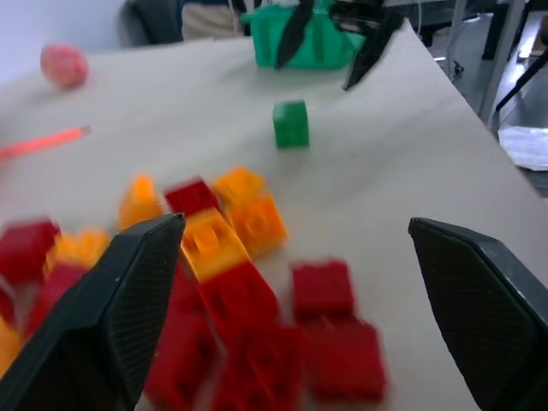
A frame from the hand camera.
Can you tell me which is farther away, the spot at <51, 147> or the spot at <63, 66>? The spot at <63, 66>
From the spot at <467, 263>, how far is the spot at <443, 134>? 28.2 centimetres
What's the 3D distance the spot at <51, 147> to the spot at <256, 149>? 25.8 centimetres
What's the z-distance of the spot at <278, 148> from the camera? 32.8 centimetres
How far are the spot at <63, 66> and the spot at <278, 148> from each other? 44.1 centimetres
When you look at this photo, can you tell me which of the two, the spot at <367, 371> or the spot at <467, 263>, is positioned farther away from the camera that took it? The spot at <367, 371>
